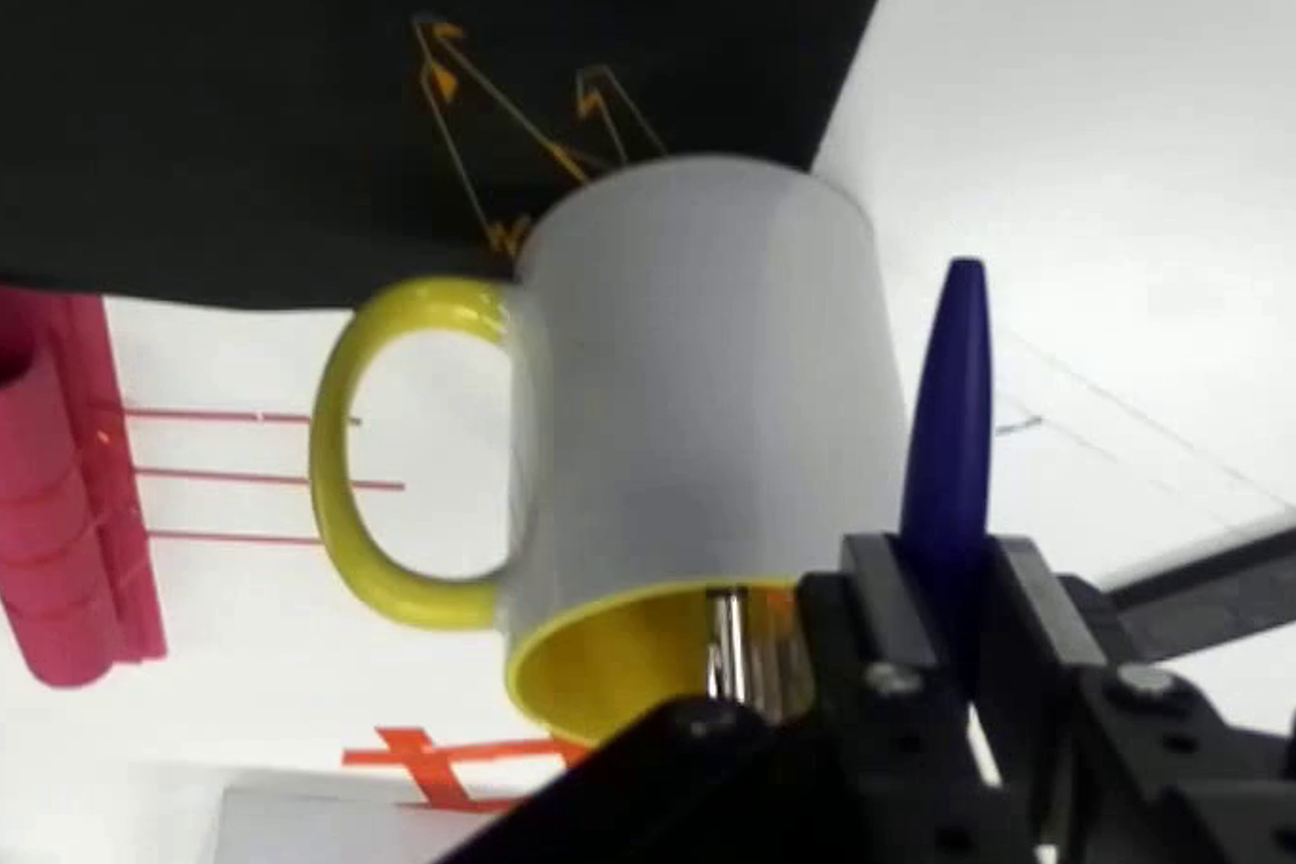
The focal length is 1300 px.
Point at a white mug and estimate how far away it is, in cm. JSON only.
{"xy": [716, 370], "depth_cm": 23.1}
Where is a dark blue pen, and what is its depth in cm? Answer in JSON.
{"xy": [948, 398], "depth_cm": 16.1}
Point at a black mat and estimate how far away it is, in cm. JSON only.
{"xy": [212, 8], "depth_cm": 22.4}
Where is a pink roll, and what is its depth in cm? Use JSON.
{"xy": [33, 541], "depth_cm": 32.3}
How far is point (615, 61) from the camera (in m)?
0.239
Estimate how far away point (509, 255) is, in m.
0.281
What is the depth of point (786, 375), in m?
0.233
